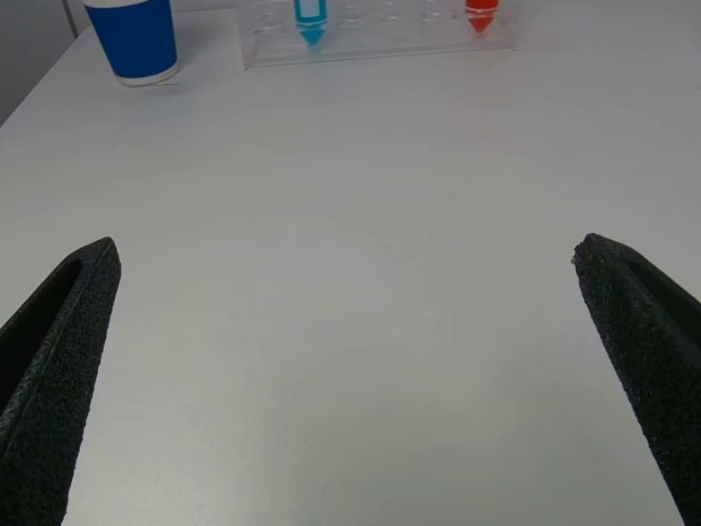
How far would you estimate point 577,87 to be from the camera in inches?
17.76

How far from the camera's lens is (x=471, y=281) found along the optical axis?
0.299 m

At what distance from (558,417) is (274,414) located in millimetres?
117

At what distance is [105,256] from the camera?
0.107 metres

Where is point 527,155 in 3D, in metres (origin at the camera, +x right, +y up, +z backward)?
(0.114, 0.070, -0.384)

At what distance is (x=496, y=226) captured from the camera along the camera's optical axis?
33.1 cm

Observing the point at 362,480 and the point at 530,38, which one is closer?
the point at 362,480

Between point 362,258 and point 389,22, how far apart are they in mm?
291

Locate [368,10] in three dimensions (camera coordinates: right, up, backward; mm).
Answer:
(15, 220, -510)

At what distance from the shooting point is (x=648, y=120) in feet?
1.342

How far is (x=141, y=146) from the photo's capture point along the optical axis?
0.422 metres

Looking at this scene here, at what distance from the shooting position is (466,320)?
0.280m

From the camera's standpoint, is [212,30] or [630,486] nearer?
[630,486]

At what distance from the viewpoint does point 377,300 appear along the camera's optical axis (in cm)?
29.2

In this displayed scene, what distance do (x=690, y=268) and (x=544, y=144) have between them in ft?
0.428

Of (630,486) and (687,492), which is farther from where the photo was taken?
(630,486)

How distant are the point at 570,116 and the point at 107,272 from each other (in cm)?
38.5
